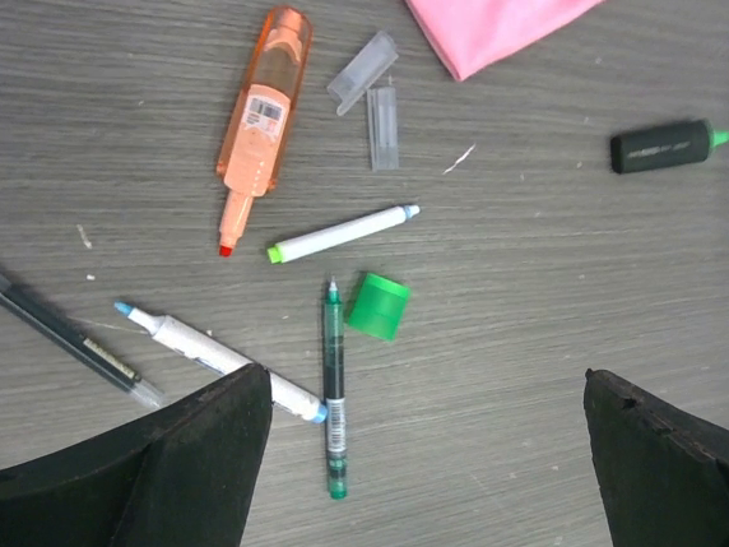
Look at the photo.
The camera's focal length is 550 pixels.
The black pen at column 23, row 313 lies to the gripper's left.
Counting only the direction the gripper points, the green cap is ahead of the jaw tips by 4.1 inches.
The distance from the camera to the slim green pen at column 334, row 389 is 11.5 inches.
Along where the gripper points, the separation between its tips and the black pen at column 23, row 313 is 2.5 inches.
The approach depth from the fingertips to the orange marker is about 5.5 inches.
